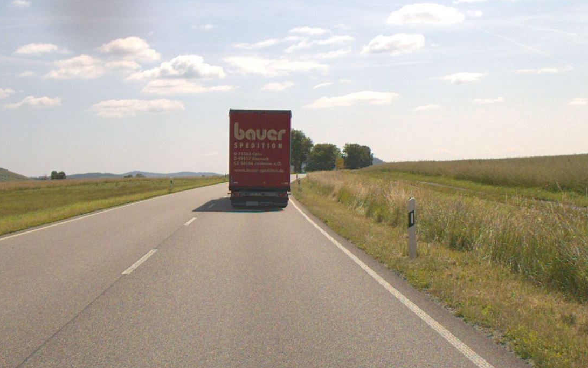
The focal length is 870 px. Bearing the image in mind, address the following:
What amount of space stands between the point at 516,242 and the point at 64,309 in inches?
320

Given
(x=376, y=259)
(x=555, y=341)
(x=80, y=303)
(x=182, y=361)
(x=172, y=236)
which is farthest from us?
(x=172, y=236)

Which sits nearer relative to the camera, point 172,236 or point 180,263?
point 180,263

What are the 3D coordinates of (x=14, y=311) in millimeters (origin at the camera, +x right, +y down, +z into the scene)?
(-3088, 1334, 9495)

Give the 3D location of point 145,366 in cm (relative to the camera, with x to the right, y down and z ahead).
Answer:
(-117, 137, 685)

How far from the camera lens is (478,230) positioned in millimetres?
17793

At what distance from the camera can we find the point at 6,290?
1118cm

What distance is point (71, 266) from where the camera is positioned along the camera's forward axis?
1406 centimetres

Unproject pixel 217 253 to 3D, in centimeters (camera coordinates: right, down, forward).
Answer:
(-146, 125, 1651)

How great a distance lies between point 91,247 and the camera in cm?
1748

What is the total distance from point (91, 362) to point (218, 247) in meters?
10.6

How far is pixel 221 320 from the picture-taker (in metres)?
9.03

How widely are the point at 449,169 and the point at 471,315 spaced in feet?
181

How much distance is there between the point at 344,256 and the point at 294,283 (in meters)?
4.34

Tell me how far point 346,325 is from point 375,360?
1.69m

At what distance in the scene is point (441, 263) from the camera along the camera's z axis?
14.4 meters

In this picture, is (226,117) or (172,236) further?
(226,117)

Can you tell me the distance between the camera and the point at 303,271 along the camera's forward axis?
1360 cm

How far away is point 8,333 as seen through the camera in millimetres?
8107

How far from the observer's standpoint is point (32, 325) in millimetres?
8528

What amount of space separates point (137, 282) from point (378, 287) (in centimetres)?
329

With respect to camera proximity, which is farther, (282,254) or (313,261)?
(282,254)

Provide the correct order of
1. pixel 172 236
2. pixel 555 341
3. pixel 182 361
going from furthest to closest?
pixel 172 236
pixel 555 341
pixel 182 361
